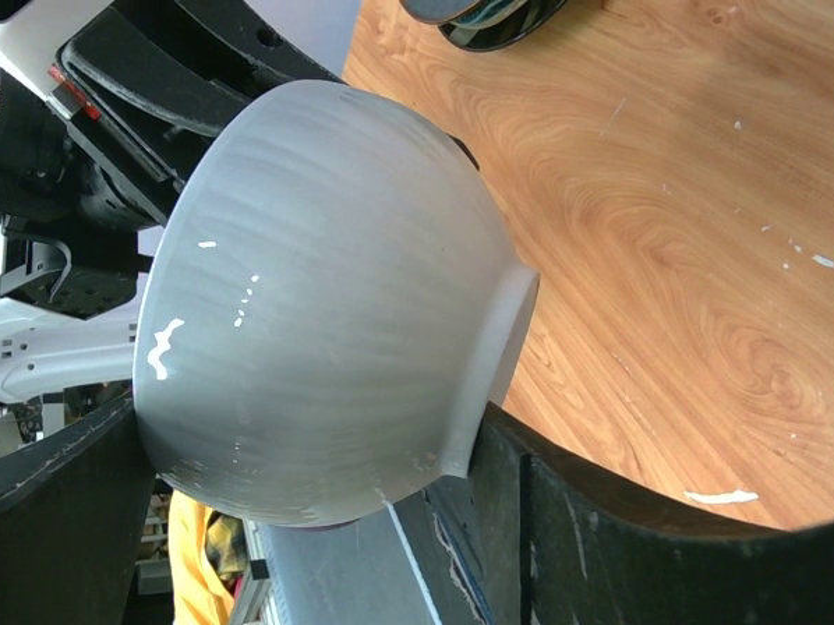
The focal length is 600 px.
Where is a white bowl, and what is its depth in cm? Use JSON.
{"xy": [339, 306], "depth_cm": 11.2}
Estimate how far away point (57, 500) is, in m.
0.092
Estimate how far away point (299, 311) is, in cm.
11.1
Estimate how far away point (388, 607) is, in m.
0.535
